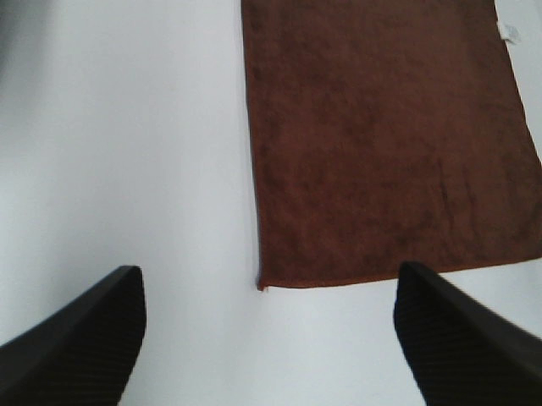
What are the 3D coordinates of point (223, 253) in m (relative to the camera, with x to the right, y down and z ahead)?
(-0.032, 0.048, 0.290)

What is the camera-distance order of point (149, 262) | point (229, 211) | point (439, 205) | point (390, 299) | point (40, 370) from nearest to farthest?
1. point (40, 370)
2. point (149, 262)
3. point (229, 211)
4. point (390, 299)
5. point (439, 205)

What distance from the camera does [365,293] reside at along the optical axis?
0.33 m

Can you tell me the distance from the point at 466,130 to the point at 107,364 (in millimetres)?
420

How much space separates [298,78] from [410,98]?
0.400 ft

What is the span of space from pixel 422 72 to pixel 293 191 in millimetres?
209

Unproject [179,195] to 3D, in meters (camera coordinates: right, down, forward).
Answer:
(-0.062, 0.008, 0.290)

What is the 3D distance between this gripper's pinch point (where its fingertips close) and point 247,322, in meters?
0.17

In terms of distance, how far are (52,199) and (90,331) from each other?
19.6 cm

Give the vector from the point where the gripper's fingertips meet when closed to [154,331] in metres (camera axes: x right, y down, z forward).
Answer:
(-0.070, 0.058, 0.137)

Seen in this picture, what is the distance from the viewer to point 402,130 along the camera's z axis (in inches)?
15.50

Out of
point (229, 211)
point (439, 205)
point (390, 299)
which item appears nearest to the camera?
point (229, 211)

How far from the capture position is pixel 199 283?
0.910 ft

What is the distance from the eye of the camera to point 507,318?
379 millimetres

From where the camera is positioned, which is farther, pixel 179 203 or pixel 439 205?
pixel 439 205

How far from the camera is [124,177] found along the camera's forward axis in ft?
0.91

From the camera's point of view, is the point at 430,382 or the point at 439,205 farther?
the point at 439,205

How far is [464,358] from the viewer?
8.5 centimetres

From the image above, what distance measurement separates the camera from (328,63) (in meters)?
0.38

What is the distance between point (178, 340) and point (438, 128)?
12.19 inches

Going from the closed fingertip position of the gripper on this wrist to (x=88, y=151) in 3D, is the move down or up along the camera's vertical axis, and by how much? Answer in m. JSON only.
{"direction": "up", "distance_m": 0.053}

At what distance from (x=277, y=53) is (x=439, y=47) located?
0.20m

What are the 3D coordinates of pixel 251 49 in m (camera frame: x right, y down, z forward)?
(-0.015, -0.114, 0.353)

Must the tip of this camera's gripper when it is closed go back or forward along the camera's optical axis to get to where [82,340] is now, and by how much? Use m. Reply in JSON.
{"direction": "back", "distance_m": 0.037}

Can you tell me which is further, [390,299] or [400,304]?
[390,299]

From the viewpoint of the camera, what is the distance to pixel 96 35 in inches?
11.88

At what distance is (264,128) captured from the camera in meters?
0.33
